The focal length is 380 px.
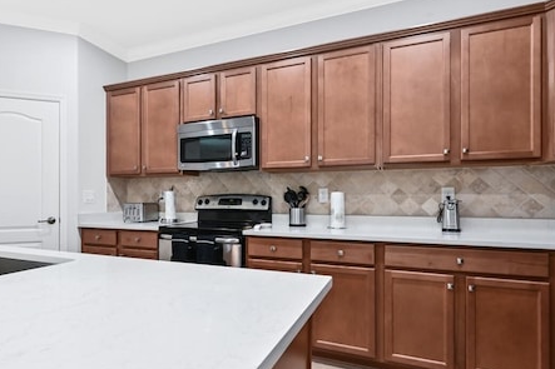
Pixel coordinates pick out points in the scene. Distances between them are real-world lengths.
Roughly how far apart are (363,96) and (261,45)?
124cm

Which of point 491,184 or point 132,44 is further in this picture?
point 132,44

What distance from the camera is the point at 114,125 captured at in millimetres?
3816

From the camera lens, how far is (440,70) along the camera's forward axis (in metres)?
2.66

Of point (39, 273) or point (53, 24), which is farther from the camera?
point (53, 24)

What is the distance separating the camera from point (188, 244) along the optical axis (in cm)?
306

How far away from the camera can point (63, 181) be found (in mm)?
3437

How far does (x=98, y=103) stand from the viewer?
3771mm

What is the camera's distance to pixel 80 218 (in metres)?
3.52

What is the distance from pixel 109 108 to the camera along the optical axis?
12.6ft

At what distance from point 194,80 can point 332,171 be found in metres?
1.48

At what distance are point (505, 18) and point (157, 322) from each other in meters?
2.74

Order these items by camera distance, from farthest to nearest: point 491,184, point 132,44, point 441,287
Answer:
point 132,44 → point 491,184 → point 441,287

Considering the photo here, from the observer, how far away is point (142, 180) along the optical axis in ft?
13.2

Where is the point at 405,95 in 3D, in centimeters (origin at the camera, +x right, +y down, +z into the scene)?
(86, -60, 273)

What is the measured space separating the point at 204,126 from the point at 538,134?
7.76ft

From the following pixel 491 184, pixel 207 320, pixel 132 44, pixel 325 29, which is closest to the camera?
pixel 207 320

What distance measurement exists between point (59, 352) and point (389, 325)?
7.39 ft

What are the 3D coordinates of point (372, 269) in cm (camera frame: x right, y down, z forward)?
(61, 56, 253)

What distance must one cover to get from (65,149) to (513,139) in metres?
3.58

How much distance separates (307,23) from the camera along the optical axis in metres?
3.39

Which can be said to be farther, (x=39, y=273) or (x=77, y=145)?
(x=77, y=145)

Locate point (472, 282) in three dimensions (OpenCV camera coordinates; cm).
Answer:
(112, 57, 230)
